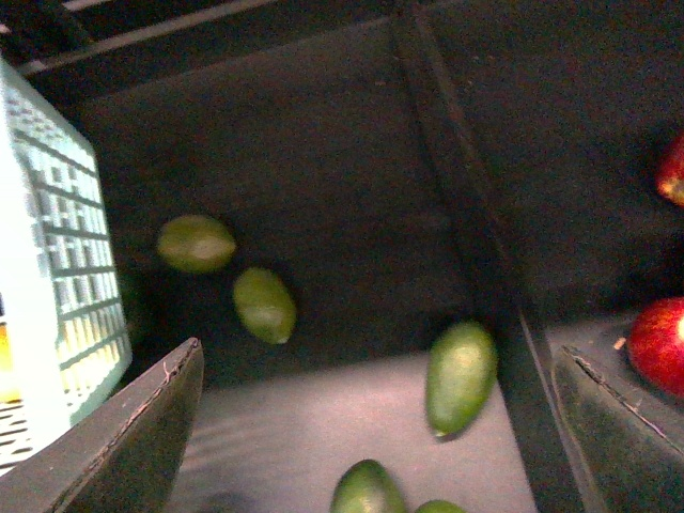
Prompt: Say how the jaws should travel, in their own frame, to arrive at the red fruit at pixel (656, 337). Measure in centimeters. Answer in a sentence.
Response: You'd move 26.2 centimetres to the right, 16.8 centimetres down and 20.7 centimetres forward.

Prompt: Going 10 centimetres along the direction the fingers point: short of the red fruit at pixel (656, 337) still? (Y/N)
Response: Y

